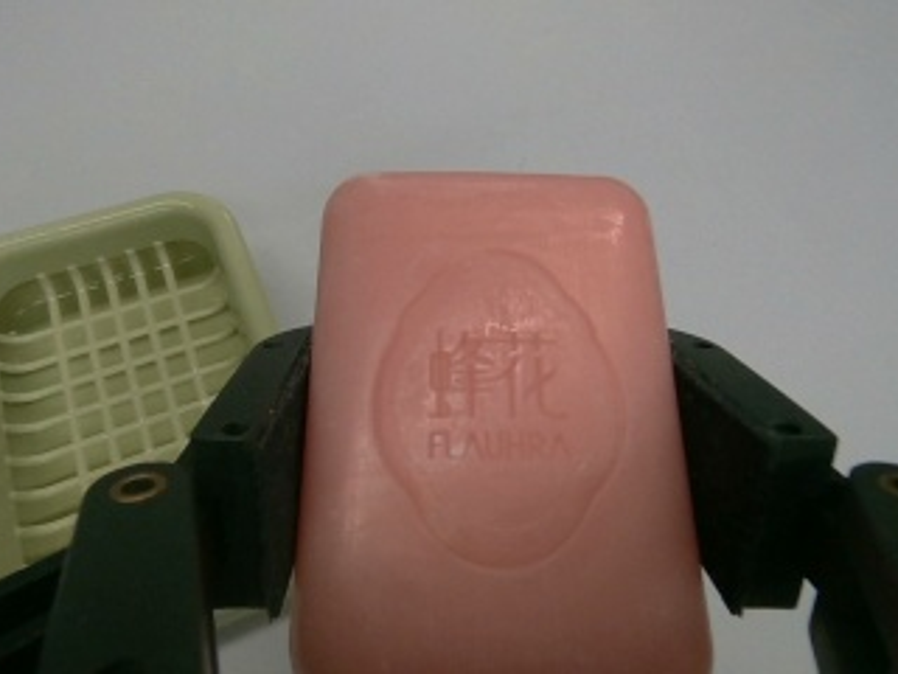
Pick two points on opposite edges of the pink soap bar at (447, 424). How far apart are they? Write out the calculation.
Physical span ~ 4.4 cm
Opposite edges: (310, 424), (677, 424)
Span in the image = 677 - 310 = 367 px
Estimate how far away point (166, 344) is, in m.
0.18
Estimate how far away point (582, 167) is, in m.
0.24
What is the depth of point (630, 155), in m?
0.25
